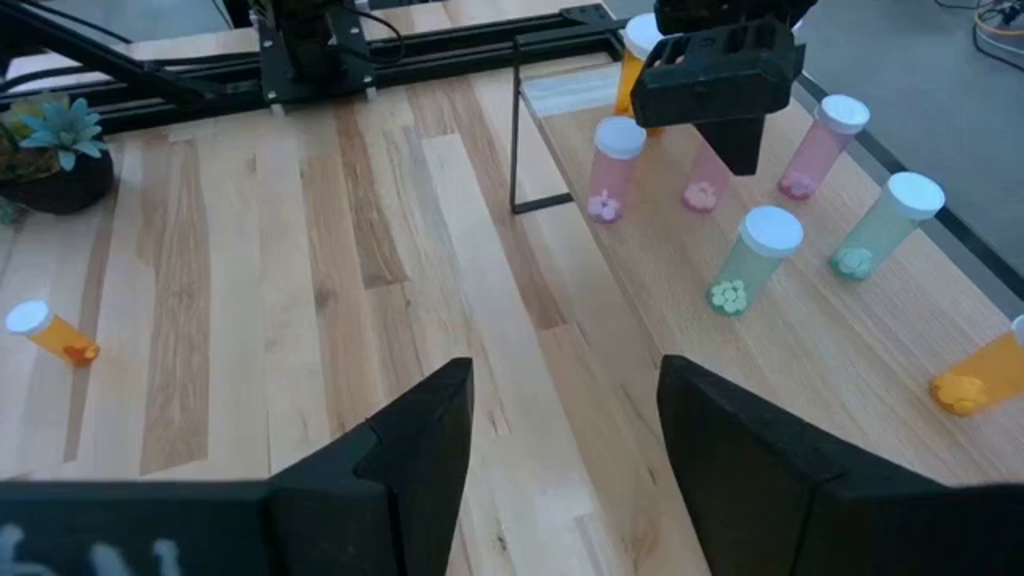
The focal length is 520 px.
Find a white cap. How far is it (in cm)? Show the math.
Pixel: (770, 226)
Edge pixels: (744, 218), (799, 245)
Size in the image = sqrt((799 - 744)**2 + (245 - 218)**2) = 61 px
Actual size ~ 2.7 cm
Distance = focal length * actual size / size in the image = 520 * 2.7 / 61 = 23.0 cm
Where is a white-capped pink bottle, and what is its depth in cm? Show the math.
Pixel: (840, 114)
Edge pixels: (805, 136), (837, 158)
Size in the image = sqrt((837 - 805)**2 + (158 - 136)**2) = 39 px
Actual size ~ 2.3 cm
Distance = focal length * actual size / size in the image = 520 * 2.3 / 39 = 30.7 cm
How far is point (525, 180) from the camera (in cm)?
54.3
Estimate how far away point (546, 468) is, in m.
0.379
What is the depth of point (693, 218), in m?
0.323
